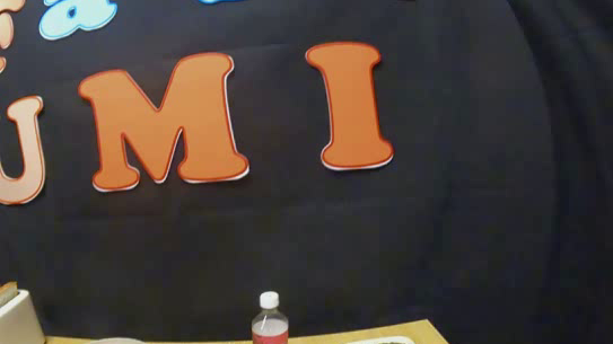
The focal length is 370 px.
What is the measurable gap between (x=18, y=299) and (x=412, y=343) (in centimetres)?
75.7

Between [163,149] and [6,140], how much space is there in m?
0.407

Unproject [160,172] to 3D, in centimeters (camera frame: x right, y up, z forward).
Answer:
(-28.4, 0.3, 68.8)

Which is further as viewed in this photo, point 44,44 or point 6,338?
point 44,44

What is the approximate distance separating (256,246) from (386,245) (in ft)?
0.877

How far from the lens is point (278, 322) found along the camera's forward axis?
50.8 cm

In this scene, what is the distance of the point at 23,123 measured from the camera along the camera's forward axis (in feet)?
2.147

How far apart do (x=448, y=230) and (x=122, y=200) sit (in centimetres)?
69.3

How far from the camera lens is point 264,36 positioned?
69.5 cm

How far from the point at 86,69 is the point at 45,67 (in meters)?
0.113

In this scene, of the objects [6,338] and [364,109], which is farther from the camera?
[364,109]

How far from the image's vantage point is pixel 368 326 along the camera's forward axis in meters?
0.745

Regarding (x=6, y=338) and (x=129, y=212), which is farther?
(x=129, y=212)

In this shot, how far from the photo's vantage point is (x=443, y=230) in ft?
2.449

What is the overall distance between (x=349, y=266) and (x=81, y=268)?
592 millimetres

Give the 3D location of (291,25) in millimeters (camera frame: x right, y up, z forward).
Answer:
(-2, 335, 700)

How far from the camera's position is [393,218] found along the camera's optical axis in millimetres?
736

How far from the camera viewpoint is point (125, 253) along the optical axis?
2.270 ft

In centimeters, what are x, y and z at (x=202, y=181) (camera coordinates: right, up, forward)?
(-20.0, -1.9, 69.7)

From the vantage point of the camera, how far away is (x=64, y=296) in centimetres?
68.7

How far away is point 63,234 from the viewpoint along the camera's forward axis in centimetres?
67.9
